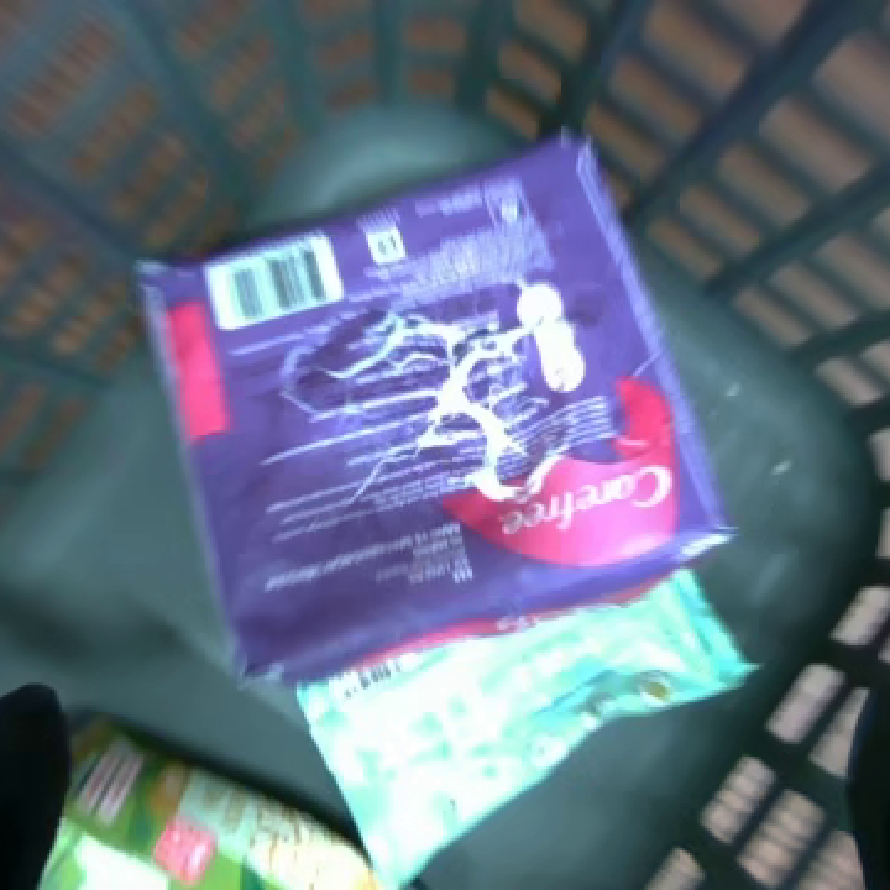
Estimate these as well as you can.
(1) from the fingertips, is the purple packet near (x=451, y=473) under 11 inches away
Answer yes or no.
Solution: yes
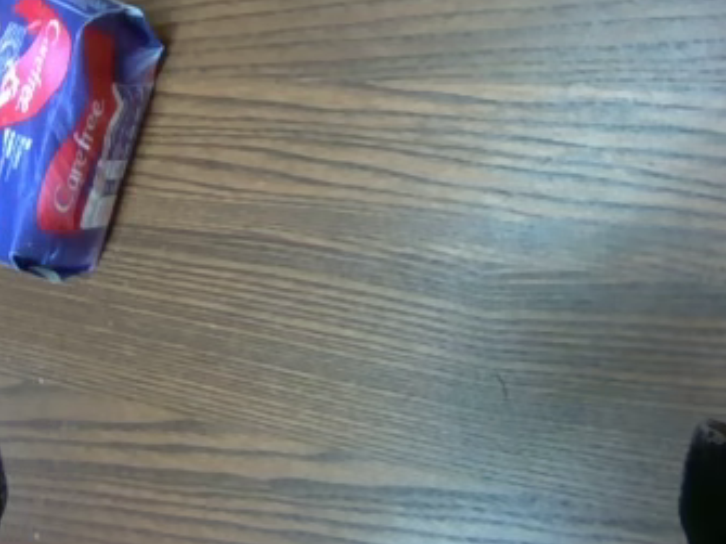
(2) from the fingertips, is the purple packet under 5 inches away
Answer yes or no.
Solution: no
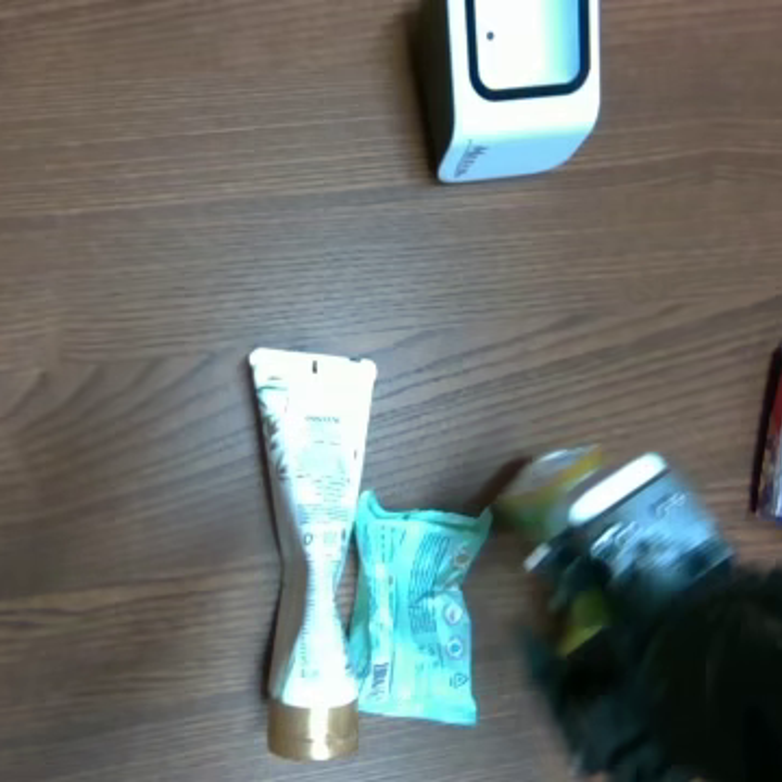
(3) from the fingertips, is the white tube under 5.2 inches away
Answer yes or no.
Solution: no
